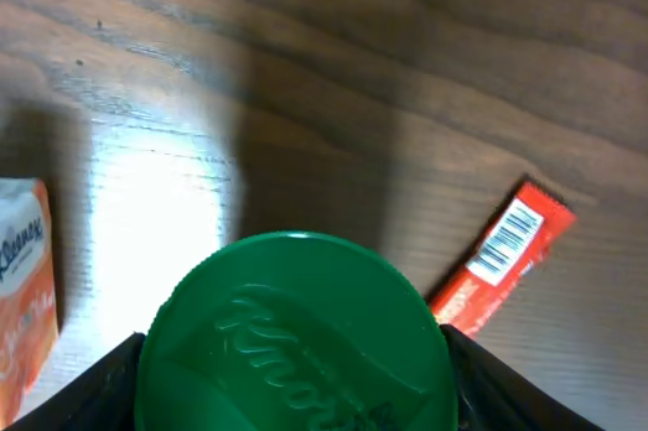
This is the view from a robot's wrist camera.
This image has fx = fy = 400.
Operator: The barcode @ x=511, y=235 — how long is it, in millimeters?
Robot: close to 33 mm
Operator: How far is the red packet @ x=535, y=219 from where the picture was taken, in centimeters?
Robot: Estimated at 15.7 cm.
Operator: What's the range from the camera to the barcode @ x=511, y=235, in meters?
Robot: 0.157 m or so.
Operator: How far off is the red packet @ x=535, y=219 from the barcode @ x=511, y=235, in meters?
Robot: It's about 0.012 m.
